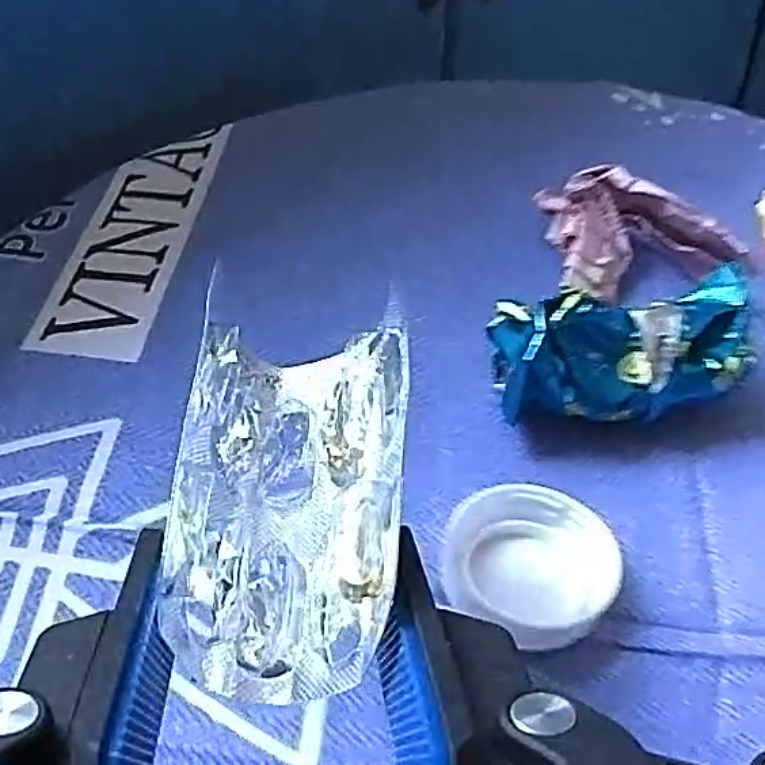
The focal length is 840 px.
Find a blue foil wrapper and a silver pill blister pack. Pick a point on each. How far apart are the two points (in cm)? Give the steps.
Blue foil wrapper: at (623, 345), depth ≈ 20.4 cm
Silver pill blister pack: at (295, 493), depth ≈ 11.5 cm
Offset across the image ≈ 9.0 cm
Depth offset = 20.4 - 11.5 = 8.9 cm
Total distance = √(offset across the image² + depth offset²) = √(9.0² + 8.9²) = 12.7 cm
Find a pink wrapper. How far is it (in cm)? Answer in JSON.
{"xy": [616, 216], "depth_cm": 26.0}
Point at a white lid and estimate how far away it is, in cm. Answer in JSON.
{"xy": [533, 566], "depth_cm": 18.3}
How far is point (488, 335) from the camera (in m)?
0.224
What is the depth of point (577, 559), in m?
0.181
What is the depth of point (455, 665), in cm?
8.6
